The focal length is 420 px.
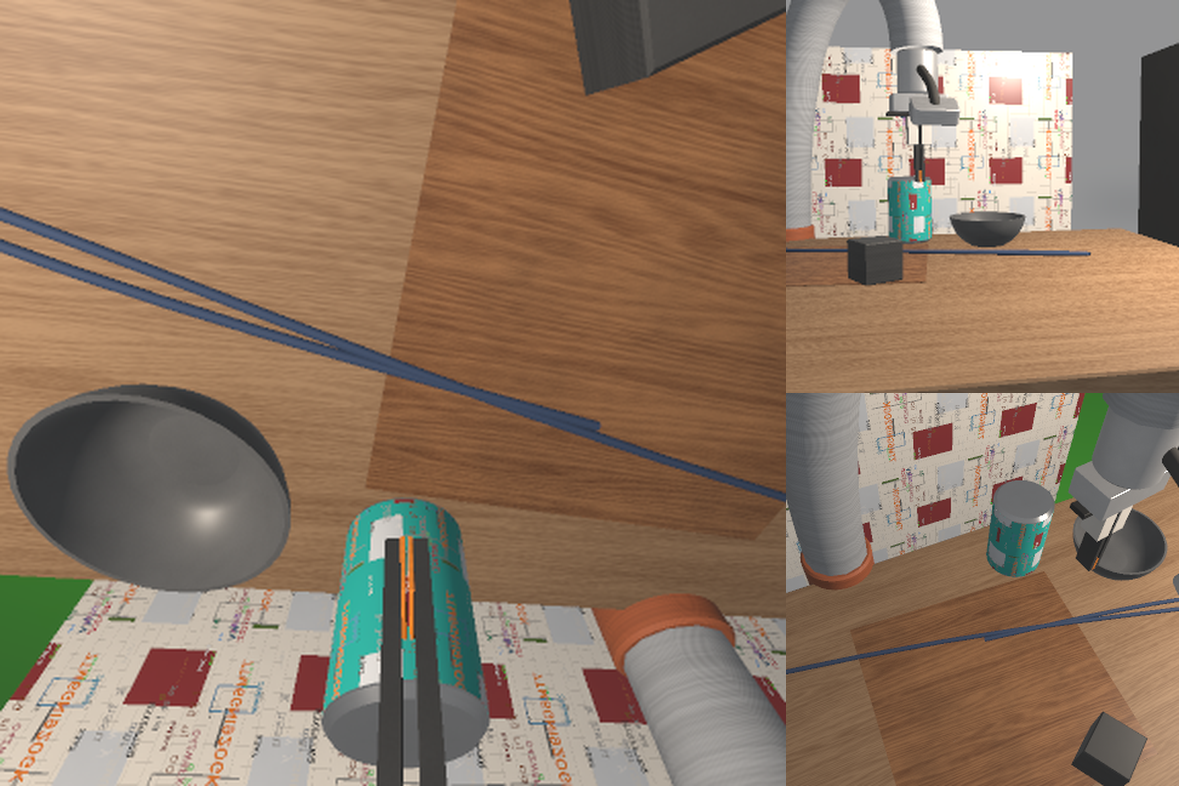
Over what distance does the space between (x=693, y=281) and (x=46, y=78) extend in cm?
27.6

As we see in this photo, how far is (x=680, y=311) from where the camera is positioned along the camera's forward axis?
0.20 metres

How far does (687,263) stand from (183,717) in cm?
67.6

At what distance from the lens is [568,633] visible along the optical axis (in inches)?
25.15

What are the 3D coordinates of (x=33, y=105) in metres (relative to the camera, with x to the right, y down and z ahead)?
(-0.135, -0.109, 0.164)

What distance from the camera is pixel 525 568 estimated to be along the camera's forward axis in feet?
0.96

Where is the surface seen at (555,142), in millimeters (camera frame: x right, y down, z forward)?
(65, -99, 163)

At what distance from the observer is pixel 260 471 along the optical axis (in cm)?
24.1

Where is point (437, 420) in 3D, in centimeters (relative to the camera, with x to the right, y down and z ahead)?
(2.5, 1.5, 23.1)

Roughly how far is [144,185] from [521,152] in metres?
0.15

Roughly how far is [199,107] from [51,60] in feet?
0.17

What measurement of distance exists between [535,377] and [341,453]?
0.382 feet

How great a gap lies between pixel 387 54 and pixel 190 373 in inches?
6.55

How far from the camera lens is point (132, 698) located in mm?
527

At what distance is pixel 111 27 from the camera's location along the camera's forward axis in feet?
0.50

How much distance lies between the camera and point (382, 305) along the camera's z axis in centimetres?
20.0

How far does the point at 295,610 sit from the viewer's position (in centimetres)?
63.8

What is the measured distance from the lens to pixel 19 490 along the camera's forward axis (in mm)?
199
